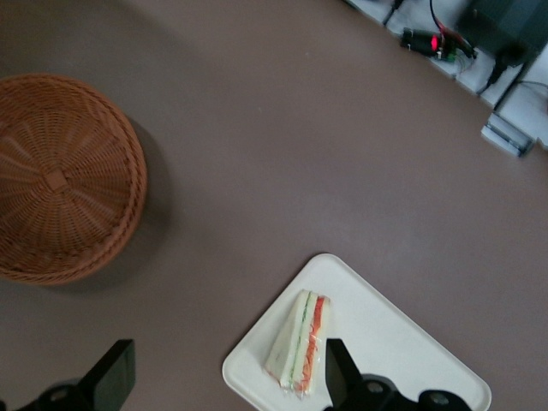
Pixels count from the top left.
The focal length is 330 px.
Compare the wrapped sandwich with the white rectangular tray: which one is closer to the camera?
The wrapped sandwich

